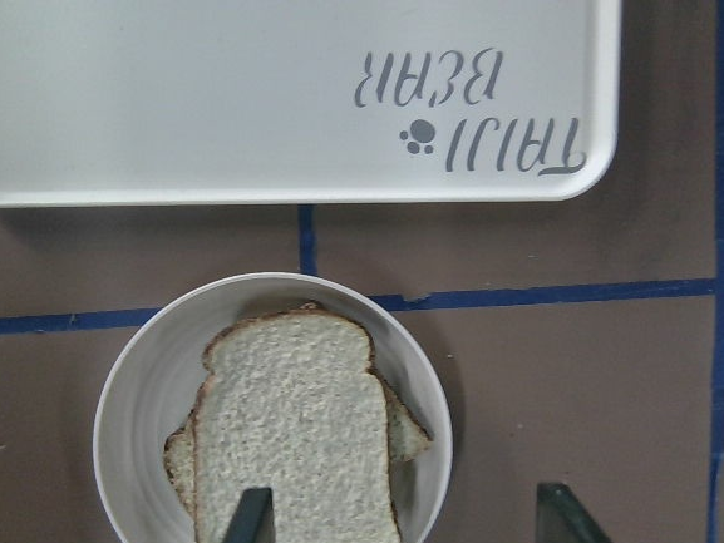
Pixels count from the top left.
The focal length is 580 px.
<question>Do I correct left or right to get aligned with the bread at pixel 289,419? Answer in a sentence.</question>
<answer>Relative to my fingers, the bread at pixel 289,419 is on my left.</answer>
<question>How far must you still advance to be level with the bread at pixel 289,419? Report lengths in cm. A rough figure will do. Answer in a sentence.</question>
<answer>The remaining forward travel before the fingers are even with the bread at pixel 289,419 is 15 cm.</answer>
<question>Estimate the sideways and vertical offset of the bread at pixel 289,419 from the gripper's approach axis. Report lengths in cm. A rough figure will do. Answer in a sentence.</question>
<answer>To line the gripper up with the bread at pixel 289,419 in its own frame, it should move 5 cm left and 2 cm down.</answer>
